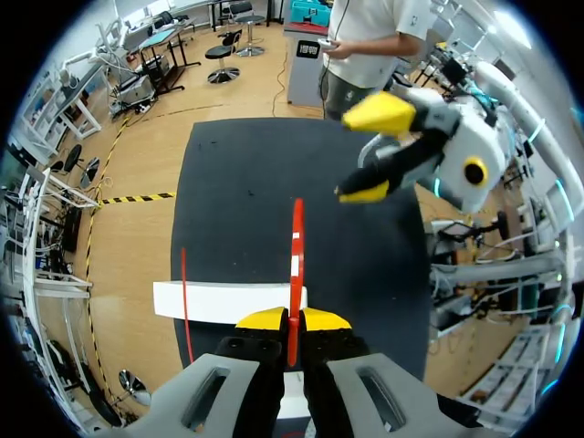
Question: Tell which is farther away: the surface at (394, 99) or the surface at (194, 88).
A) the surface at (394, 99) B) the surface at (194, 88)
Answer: B)

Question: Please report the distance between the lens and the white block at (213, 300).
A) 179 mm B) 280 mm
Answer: B)

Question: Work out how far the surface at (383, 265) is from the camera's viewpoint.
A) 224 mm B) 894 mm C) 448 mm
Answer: C)

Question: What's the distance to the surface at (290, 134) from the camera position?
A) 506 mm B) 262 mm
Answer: A)

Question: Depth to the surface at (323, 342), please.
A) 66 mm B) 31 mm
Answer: A)

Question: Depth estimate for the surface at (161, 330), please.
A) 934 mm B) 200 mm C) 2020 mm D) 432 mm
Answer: A)

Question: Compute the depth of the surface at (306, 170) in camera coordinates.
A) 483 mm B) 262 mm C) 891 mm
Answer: A)

